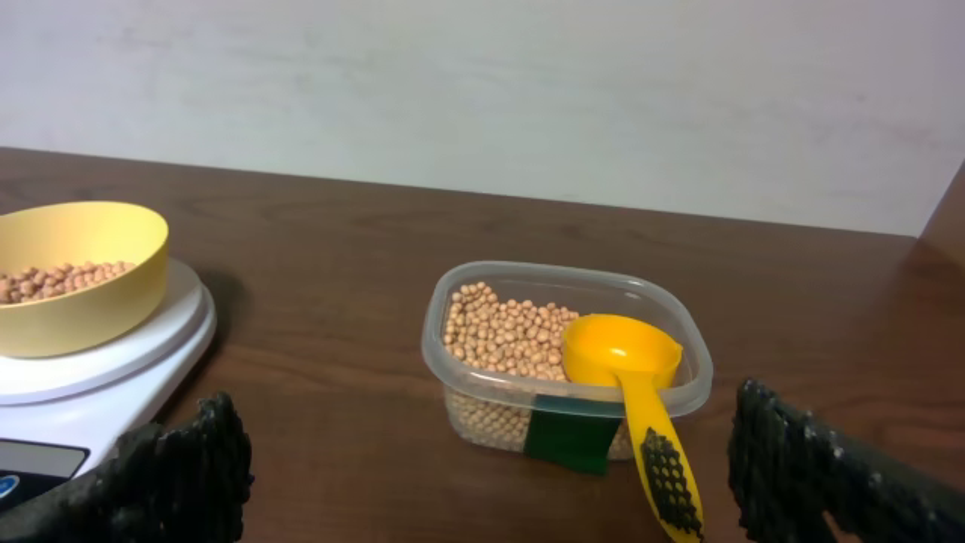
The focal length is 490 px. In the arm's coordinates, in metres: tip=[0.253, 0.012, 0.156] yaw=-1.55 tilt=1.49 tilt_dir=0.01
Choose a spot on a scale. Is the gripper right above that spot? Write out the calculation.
Scale: pixel (79, 397)
Going straight down, the gripper lands: below the picture
Gap right in the picture: about -0.213 m
Gap up in the picture: about 0.133 m
Picture right, in the arm's axes = (cos(yaw), sin(yaw)) = (cos(-1.55), sin(-1.55)) = (0.021, -1.000)
Picture up, in the arm's axes = (-sin(yaw), cos(yaw)) = (1.000, 0.021)
Move = gap right * picture right + gap up * picture up = -0.213 * (0.021, -1.000) + 0.133 * (1.000, 0.021) = (0.129, 0.216) m
New position = tip + move = (0.253, 0.012) + (0.129, 0.216) = (0.382, 0.228) m
Distance to move = sqrt(0.129^2 + 0.216^2) = 0.252 m
Lined up (within 0.02 m)? 0.252 >= 0.02, so no
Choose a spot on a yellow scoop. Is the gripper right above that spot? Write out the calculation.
Yellow scoop: pixel (621, 353)
Going straight down, the gripper lands: below the picture
Gap right in the picture: about 0.093 m
Gap up in the picture: about 0.164 m
Picture right, in the arm's axes = (cos(yaw), sin(yaw)) = (cos(-1.55), sin(-1.55)) = (0.021, -1.000)
Picture up, in the arm's axes = (-sin(yaw), cos(yaw)) = (1.000, 0.021)
Move = gap right * picture right + gap up * picture up = 0.093 * (0.021, -1.000) + 0.164 * (1.000, 0.021) = (0.166, -0.090) m
New position = tip + move = (0.253, 0.012) + (0.166, -0.090) = (0.419, -0.078) m
Distance to move = sqrt(0.166^2 + (-0.090)^2) = 0.189 m
Lined up (within 0.02 m)? 0.189 >= 0.02, so no
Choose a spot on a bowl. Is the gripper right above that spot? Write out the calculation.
Bowl: pixel (76, 233)
Going straight down, the gripper lands: below the picture
Gap right in the picture: about -0.267 m
Gap up in the picture: about 0.230 m
Picture right, in the arm's axes = (cos(yaw), sin(yaw)) = (cos(-1.55), sin(-1.55)) = (0.021, -1.000)
Picture up, in the arm's axes = (-sin(yaw), cos(yaw)) = (1.000, 0.021)
Move = gap right * picture right + gap up * picture up = -0.267 * (0.021, -1.000) + 0.230 * (1.000, 0.021) = (0.224, 0.272) m
New position = tip + move = (0.253, 0.012) + (0.224, 0.272) = (0.477, 0.284) m
Distance to move = sqrt(0.224^2 + 0.272^2) = 0.352 m
Lined up (within 0.02 m)? 0.352 >= 0.02, so no
